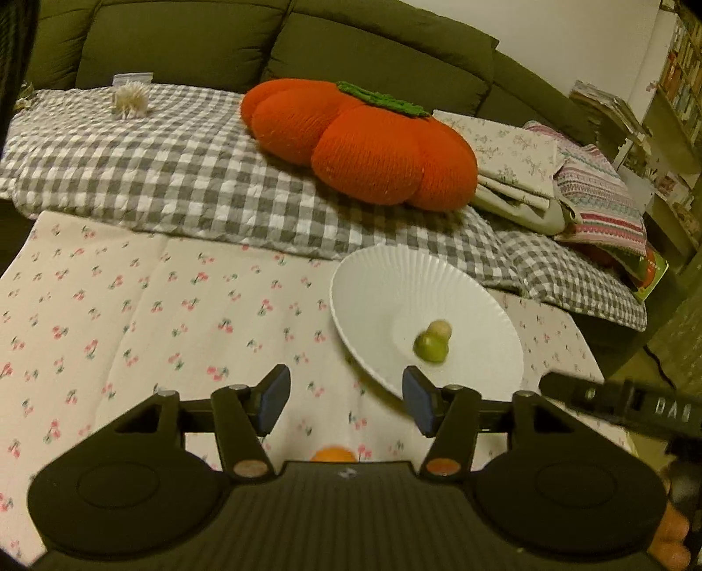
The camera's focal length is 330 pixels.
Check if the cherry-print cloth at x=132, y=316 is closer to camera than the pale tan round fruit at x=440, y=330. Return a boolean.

true

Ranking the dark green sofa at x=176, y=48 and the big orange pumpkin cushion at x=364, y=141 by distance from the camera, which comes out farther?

the dark green sofa

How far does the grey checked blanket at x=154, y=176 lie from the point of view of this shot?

31 centimeters

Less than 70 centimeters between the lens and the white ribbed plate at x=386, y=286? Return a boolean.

true

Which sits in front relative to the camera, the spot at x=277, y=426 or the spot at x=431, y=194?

the spot at x=277, y=426

